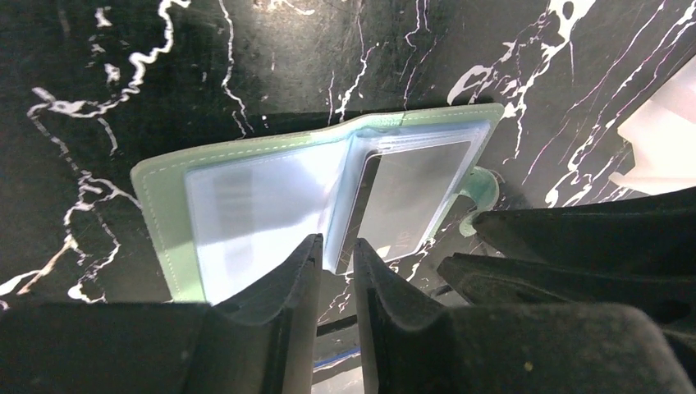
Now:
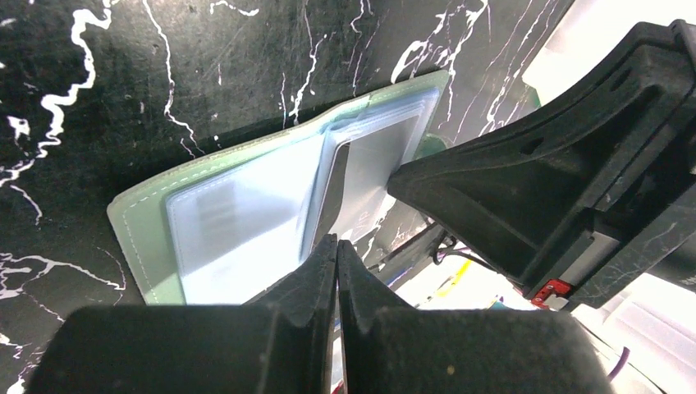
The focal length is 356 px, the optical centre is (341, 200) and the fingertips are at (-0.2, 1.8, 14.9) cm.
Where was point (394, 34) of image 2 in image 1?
[452, 55]
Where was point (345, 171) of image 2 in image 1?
[373, 183]
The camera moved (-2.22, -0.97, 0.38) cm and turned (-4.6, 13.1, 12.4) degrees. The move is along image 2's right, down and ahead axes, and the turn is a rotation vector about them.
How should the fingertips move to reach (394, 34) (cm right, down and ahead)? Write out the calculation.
Same point in image 1: (452, 55)
Lens distortion: small
Corrected for the turn = (452, 55) rotated by (4.6, -13.1, -12.4) degrees = (334, 14)
Disparity in x = 334 - 394 = -60 px
Pixels from centre = 334 - 341 = -7 px
Depth = (focal length × move right - pixels from centre × move ahead) / disparity = (356 × (-2.22) - (-7) × 0.38) / (-60) = (-790.32 - (-2.66)) / (-60) = -787.66 / (-60) = 13.1 cm
Right of the camera = (x - centre x) × depth / focal length = (394 - 341) × 13.1 / 356 = 2.0 cm
Down from the camera = (y - centre y) × depth / focal length = (34 - 200) × 13.1 / 356 = -6.1 cm
From the fingertips = (right, down, depth) - fingertips = (2.0, -6.1, 13.1) - (-0.2, 1.8, 14.9) = (2.2, -7.9, -1.8) cm
Would the fingertips close on that exact spot? no
